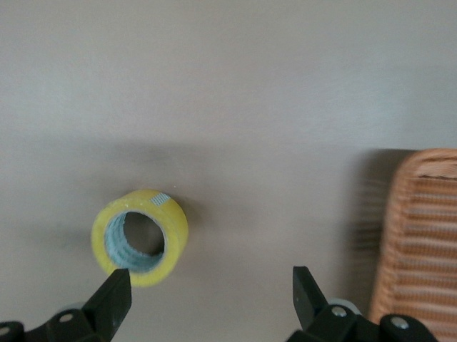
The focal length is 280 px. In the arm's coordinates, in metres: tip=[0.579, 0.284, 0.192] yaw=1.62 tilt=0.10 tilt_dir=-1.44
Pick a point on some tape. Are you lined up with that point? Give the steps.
Tape: pixel (113, 252)
Where the gripper would land: (234, 201)
Error right in the picture: about -0.144 m
Error up in the picture: about -0.055 m
Picture right, in the arm's axes = (cos(yaw), sin(yaw)) = (cos(1.62), sin(1.62)) = (-0.049, 0.999)
Picture up, in the arm's axes = (-sin(yaw), cos(yaw)) = (-0.999, -0.049)
Move = error right * picture right + error up * picture up = -0.144 * (-0.049, 0.999) + (-0.055) * (-0.999, -0.049) = (0.062, -0.141) m
Goal = tip + move = (0.579, 0.284) + (0.062, -0.141) = (0.641, 0.143) m
Distance to move = sqrt(0.062^2 + (-0.141)^2) = 0.154 m
Lined up (within 0.02 m)? 0.154 >= 0.02, so no
